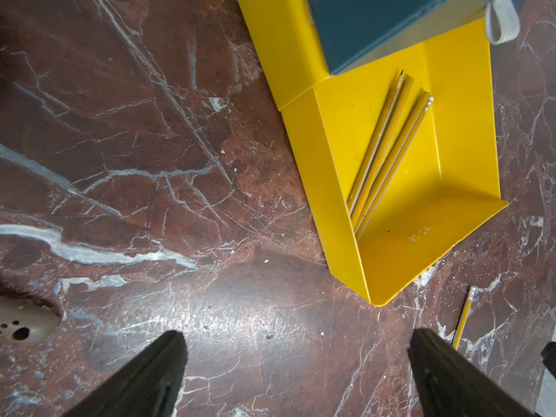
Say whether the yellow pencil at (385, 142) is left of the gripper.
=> No
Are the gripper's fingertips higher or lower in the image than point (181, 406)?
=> Higher
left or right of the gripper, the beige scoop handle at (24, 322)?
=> Left
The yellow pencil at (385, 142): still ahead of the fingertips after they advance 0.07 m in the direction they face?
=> Yes
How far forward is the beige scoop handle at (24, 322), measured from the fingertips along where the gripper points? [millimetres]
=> 31 mm
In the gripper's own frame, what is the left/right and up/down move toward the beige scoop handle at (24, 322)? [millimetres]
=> 157 mm left, 28 mm down
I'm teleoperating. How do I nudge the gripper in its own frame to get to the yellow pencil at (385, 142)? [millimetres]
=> 91 mm right, 36 mm up, 180 mm forward
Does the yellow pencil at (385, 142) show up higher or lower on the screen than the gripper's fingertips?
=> Higher
